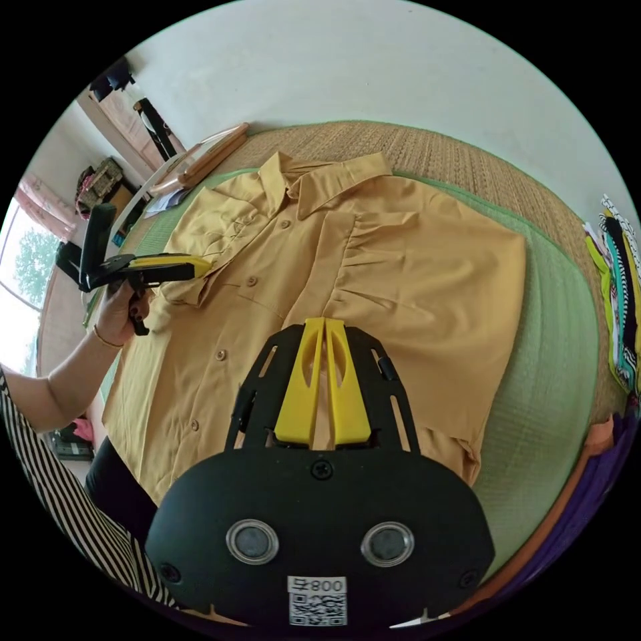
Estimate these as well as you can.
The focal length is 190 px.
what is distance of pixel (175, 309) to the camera 28 cm
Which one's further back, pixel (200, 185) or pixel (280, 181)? pixel (200, 185)
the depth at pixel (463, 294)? 19 cm
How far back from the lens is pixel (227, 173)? 42 cm
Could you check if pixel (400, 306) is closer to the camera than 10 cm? no
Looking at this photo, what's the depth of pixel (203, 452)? 20 cm
